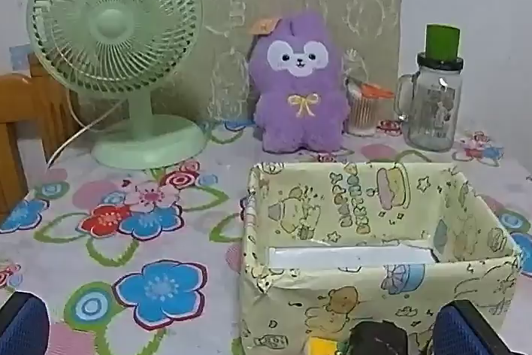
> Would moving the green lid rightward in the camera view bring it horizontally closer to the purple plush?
no
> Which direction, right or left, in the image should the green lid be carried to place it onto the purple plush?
left
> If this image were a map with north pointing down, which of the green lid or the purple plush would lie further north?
the purple plush
